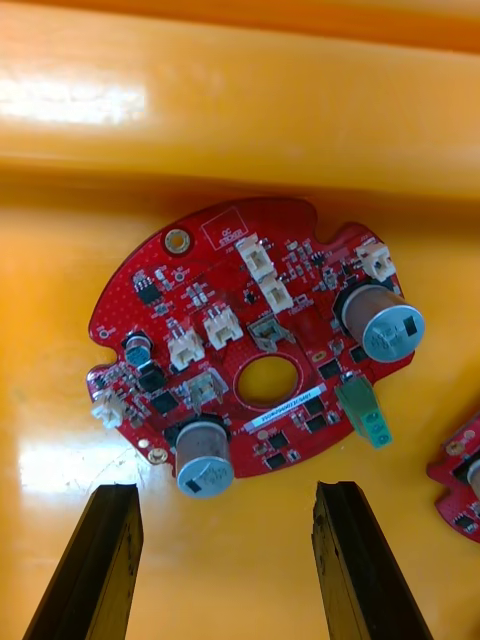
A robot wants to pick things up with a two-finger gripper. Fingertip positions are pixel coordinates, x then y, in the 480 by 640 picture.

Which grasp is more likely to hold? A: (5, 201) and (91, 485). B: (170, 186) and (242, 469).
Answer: B

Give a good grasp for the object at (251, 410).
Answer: [[213, 180], [241, 467]]

